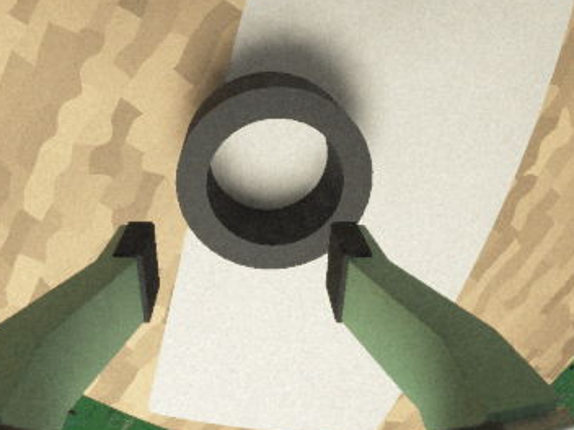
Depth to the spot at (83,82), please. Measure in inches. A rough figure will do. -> About 10in.
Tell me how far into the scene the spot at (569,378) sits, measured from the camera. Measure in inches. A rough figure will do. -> About 74in.
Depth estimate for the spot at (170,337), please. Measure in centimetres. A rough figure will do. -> About 36cm.
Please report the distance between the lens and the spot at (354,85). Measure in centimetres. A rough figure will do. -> About 28cm.
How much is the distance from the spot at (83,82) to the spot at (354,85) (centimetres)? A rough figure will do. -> About 17cm.
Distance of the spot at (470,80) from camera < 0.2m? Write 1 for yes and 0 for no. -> 0
